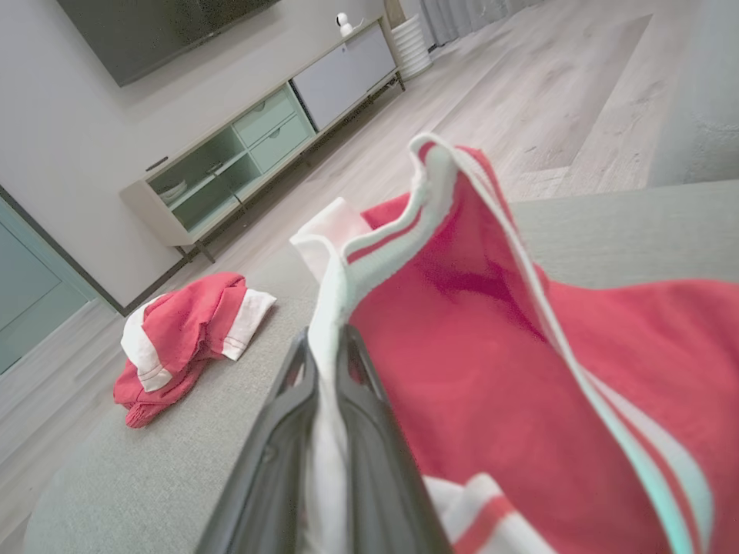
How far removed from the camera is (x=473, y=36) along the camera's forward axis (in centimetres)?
319.2

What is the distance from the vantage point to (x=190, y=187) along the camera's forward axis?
1.88 metres

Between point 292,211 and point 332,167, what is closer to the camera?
point 292,211

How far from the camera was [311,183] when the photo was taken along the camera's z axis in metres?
2.14

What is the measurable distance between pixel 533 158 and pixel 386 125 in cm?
129.9

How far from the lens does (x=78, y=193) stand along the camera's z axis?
1.68 m

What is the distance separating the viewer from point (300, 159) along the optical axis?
264.0 cm

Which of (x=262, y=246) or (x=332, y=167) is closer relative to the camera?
(x=262, y=246)

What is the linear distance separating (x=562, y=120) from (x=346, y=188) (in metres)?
0.86

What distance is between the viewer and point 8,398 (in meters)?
1.74

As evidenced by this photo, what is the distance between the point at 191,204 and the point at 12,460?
4.370 ft

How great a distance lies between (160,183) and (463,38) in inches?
110.20

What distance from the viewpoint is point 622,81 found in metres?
1.32

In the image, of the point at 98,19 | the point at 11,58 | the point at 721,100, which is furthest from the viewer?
the point at 98,19

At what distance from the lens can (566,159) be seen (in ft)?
3.62

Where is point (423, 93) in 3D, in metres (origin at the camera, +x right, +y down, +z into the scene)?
(0.323, -1.142, 2.510)

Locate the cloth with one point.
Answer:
(523, 370)

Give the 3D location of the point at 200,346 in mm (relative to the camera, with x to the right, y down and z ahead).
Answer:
(-156, 64, 331)
